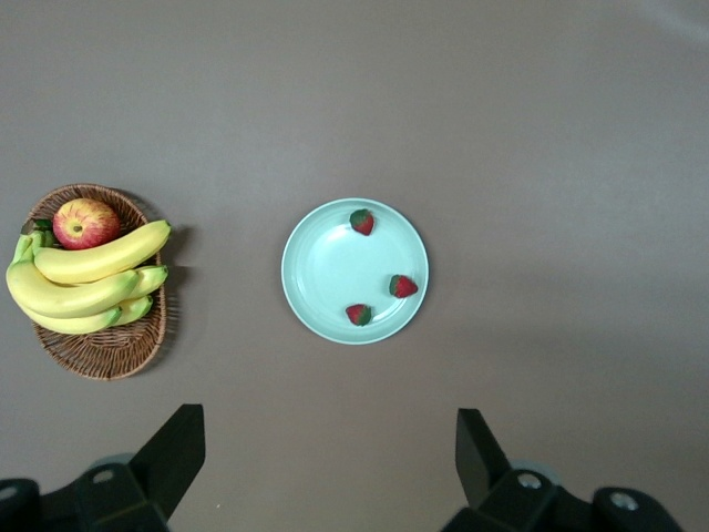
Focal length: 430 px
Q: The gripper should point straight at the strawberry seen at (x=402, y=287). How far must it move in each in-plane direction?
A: right by 69 mm, up by 4 mm
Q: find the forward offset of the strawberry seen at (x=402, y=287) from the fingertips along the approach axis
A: 409 mm
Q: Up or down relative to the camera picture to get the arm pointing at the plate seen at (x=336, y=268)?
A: up
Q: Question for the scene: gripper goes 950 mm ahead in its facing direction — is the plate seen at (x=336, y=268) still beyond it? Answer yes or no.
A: no
